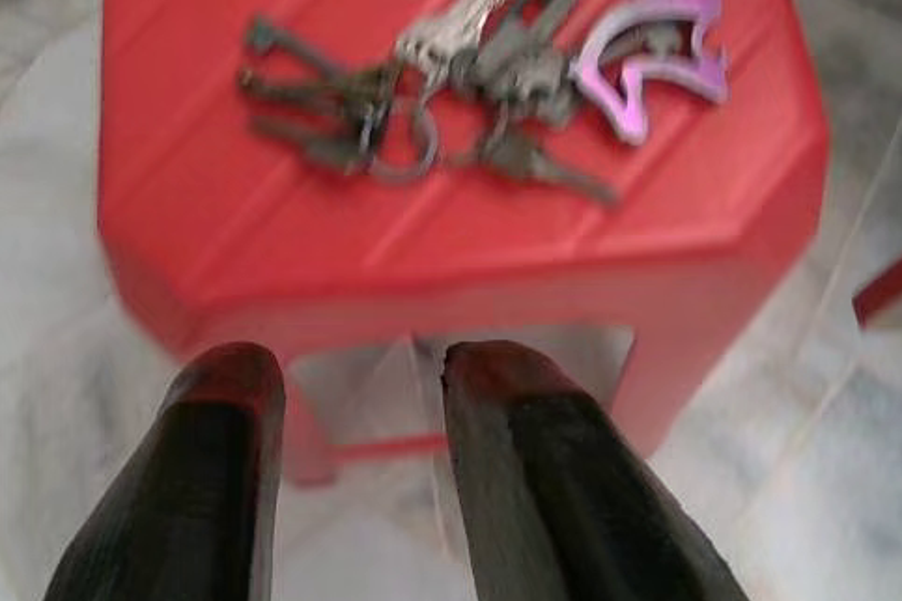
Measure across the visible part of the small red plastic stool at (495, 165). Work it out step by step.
True size ≈ 27.8 cm
Opposite edges: (98, 165), (824, 165)
Size in the image = 824 − 98 = 726 px
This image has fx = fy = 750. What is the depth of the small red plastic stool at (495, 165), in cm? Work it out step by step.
Depth = focal length × true size / size in the image = 750 × 27.8 / 726 = 28.7 cm
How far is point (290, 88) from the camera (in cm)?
29.1
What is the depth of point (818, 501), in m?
0.640
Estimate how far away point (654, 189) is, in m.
0.266
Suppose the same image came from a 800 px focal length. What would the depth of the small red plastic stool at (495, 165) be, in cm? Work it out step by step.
Depth = focal length × true size / size in the image = 800 × 27.8 / 726 = 30.6 cm
